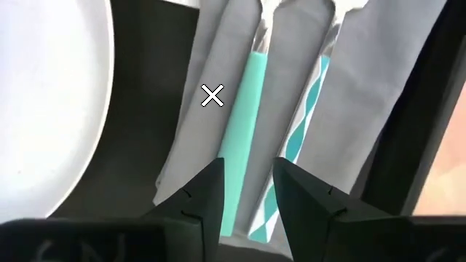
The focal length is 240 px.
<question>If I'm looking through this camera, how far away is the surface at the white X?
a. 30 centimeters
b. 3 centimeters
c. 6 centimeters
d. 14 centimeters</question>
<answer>d</answer>
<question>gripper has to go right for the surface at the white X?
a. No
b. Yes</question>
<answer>a</answer>
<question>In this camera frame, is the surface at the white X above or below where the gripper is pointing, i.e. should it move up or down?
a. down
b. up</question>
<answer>b</answer>
